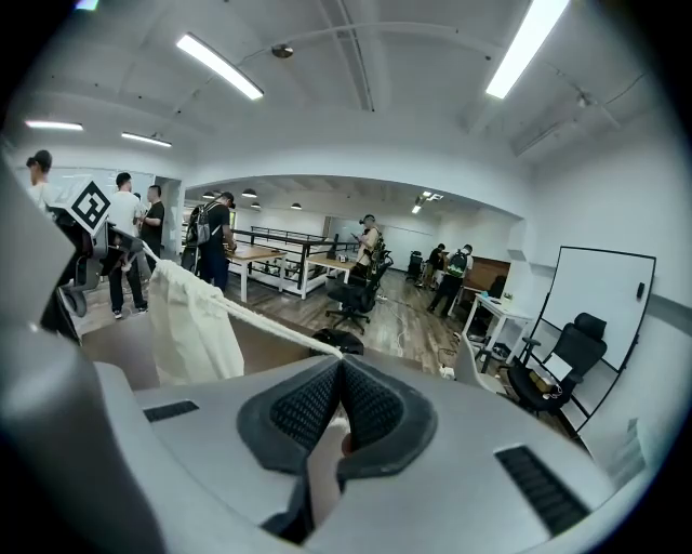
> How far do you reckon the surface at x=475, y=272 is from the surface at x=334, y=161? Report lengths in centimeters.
398.9 centimeters or so.
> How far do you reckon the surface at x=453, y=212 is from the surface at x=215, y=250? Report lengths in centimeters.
610.2 centimeters or so.
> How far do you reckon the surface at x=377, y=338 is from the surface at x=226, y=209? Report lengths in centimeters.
250.8 centimeters or so.
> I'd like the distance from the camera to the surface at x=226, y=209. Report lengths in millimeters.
Looks like 1639 millimeters.
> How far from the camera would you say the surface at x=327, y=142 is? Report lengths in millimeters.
Approximately 2279 millimeters.
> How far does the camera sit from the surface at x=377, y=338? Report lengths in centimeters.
Somewhere near 205.1 centimeters.
